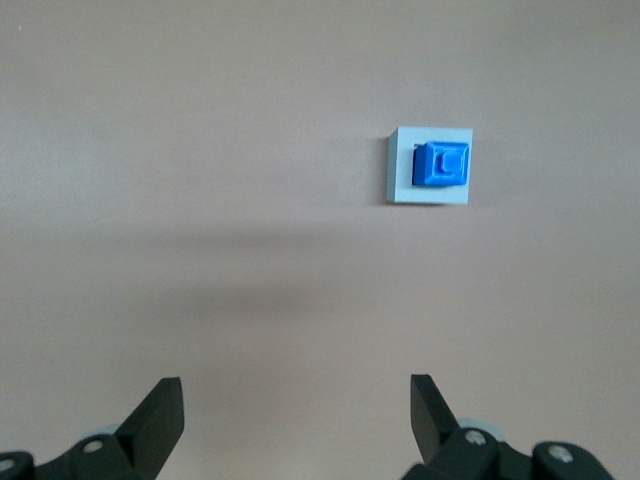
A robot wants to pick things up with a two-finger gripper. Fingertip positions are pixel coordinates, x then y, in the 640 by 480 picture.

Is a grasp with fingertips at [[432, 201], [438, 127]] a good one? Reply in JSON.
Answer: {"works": true}

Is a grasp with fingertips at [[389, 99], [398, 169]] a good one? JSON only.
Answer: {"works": false, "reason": "finger_hits_object"}

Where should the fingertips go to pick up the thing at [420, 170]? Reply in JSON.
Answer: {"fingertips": [[419, 125], [426, 204]]}

